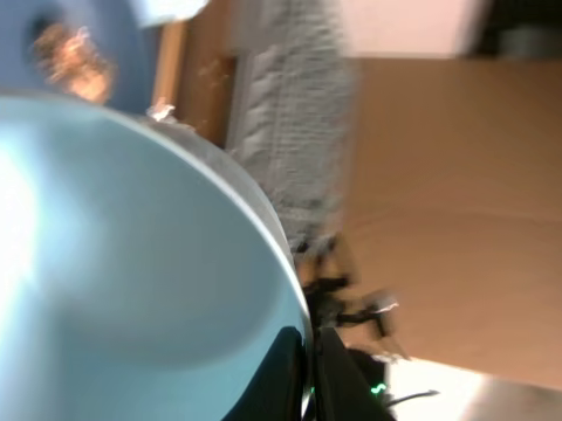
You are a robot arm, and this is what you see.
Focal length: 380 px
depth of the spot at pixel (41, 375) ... 13 centimetres
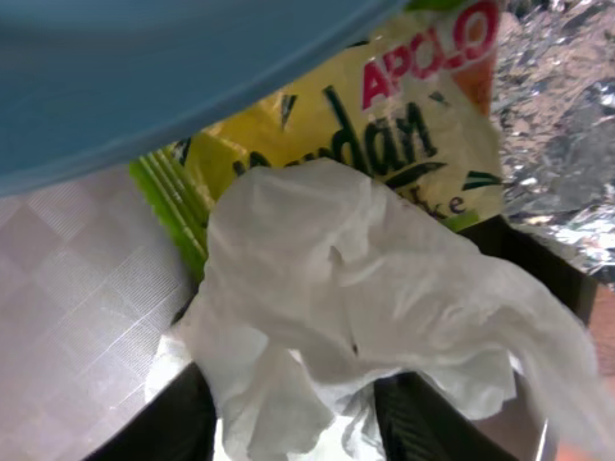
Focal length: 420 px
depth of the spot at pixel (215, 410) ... 8 centimetres
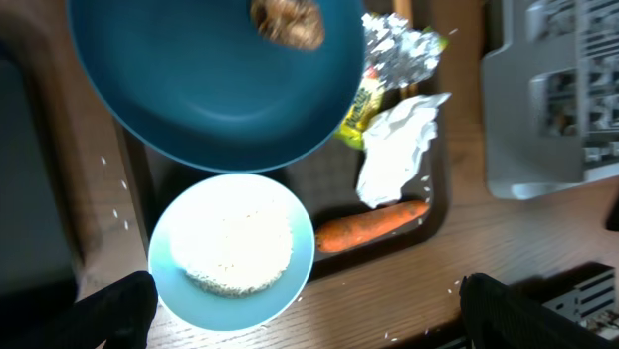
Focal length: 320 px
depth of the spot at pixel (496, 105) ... 37 centimetres
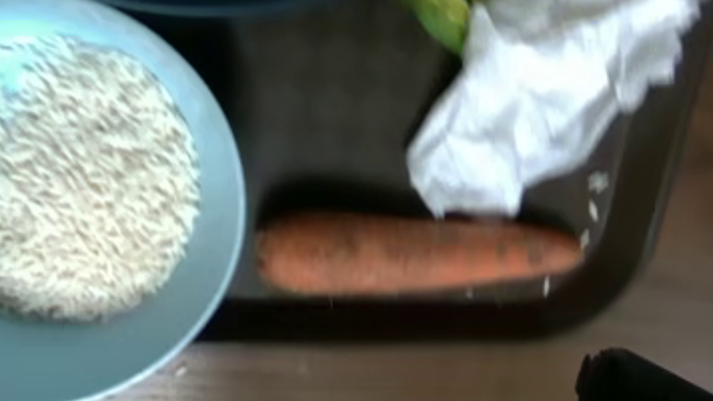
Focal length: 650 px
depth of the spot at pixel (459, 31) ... 23 centimetres
